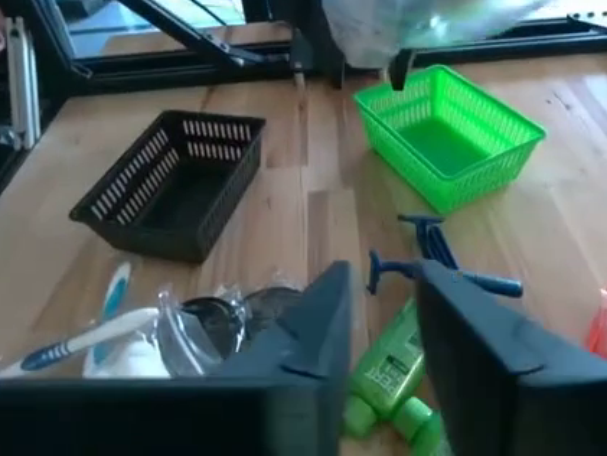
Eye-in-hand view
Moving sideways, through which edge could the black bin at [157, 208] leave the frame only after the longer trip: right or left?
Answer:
right
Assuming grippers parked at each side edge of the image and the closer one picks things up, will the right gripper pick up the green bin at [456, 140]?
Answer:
yes
